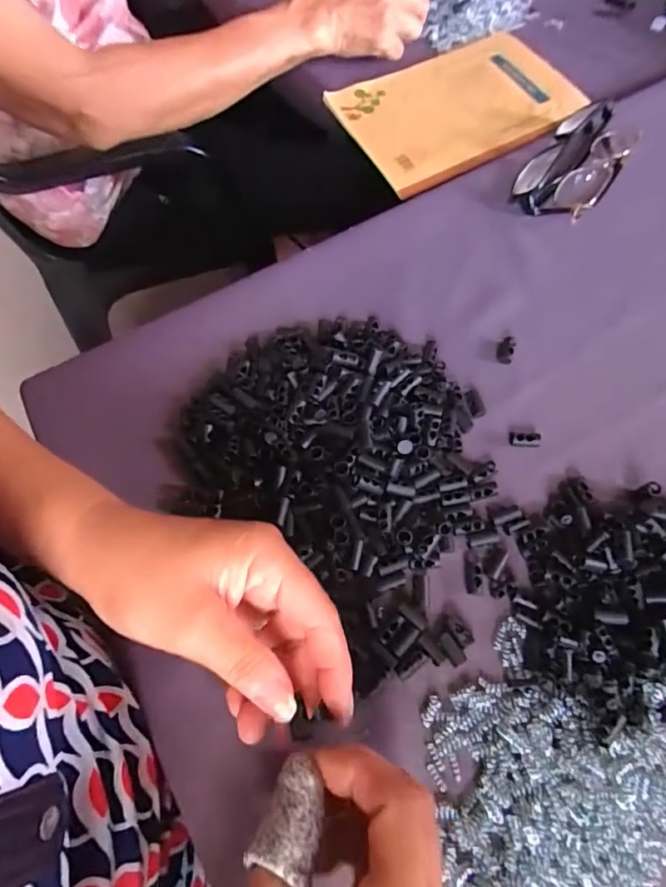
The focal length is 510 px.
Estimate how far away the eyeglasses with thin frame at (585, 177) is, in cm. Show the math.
Opposite edges: (541, 212), (638, 133)
Physical size ≈ 10.2 cm
Size in pixels = sqrt((638 - 541)^2 + (212 - 133)^2) = 125 px
Distance from the camera = focal length * physical size / size in pixels = 510 * 10.2 / 125 = 41.6 cm
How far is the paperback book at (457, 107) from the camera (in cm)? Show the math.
Opposite edges: (361, 149), (549, 63)
Physical size ≈ 19.3 cm
Size in pixels = sqrt((549 - 361)^2 + (149 - 63)^2) = 207 px
Distance from the camera = focal length * physical size / size in pixels = 510 * 19.3 / 207 = 47.6 cm
